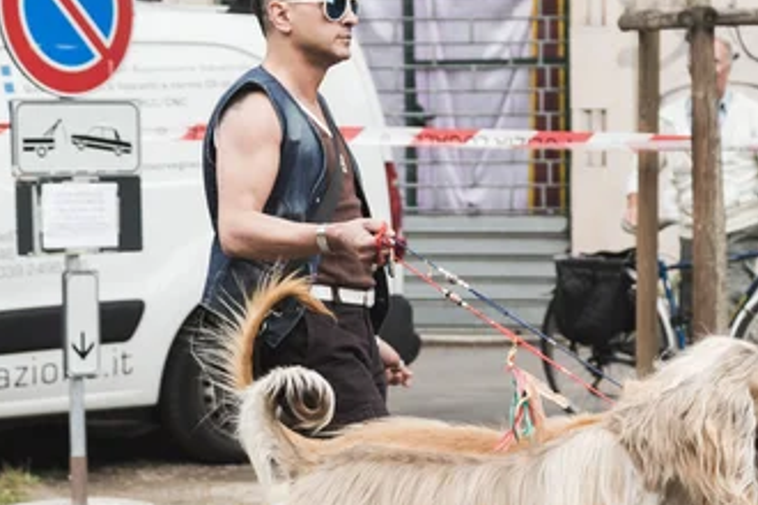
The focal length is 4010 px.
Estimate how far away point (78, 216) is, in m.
14.49
